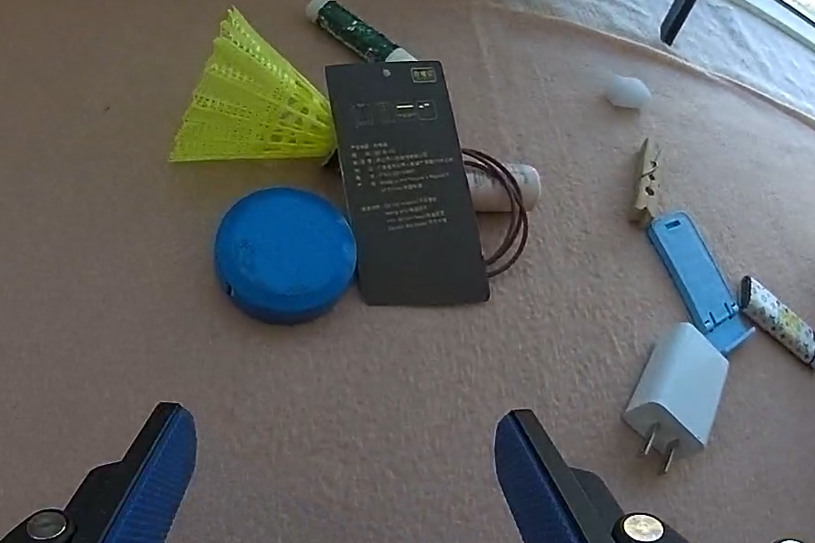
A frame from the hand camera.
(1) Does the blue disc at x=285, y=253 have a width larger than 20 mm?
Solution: yes
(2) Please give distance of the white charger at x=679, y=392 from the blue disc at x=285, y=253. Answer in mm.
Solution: ~160 mm
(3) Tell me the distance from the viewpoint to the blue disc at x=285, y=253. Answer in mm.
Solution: Roughly 191 mm.
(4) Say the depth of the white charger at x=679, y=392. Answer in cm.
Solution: It's roughly 18.7 cm from the lens.
